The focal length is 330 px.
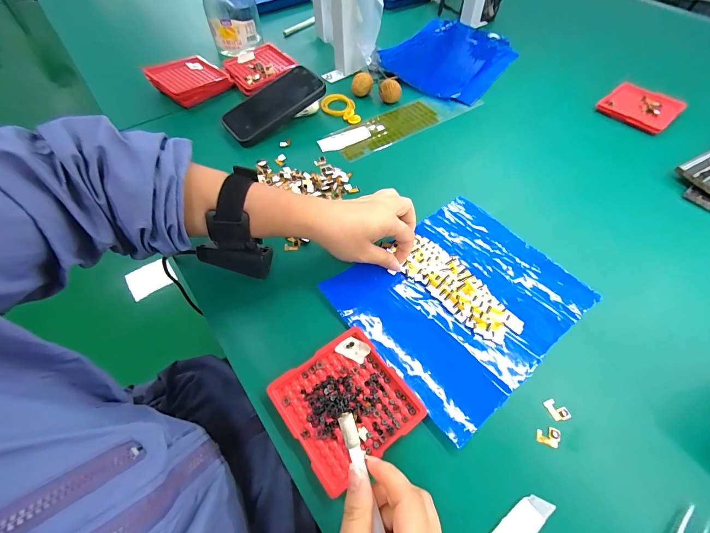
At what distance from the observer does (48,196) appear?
8.95 inches

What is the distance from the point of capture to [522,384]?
29.5 centimetres

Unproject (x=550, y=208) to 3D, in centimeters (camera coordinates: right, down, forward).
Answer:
(26.5, -7.8, 44.5)

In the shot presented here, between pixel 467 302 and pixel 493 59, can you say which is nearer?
pixel 467 302

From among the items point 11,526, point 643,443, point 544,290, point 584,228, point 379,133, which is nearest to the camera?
point 11,526

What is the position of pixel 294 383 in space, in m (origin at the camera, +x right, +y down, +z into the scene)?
(-0.054, 0.104, 0.294)

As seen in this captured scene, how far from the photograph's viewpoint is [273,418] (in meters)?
0.274

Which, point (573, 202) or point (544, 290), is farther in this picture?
point (573, 202)

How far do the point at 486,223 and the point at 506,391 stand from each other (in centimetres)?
20.0

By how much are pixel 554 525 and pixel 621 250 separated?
1.042 feet

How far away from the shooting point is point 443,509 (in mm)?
245

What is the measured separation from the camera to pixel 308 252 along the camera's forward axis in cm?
38.1

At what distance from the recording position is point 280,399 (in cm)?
28.5

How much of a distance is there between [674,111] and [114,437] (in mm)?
815

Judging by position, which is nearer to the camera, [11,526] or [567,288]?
[11,526]

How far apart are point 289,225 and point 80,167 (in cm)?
15.6

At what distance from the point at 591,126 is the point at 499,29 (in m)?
0.336

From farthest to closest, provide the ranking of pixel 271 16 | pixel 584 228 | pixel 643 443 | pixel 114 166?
pixel 271 16 → pixel 584 228 → pixel 643 443 → pixel 114 166

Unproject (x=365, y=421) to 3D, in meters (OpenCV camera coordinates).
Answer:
(0.009, 0.131, 0.277)

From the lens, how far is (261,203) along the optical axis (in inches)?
11.35

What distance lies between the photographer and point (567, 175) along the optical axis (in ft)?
1.551

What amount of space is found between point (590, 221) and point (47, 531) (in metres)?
0.567

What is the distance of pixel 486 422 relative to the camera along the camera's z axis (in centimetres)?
28.0
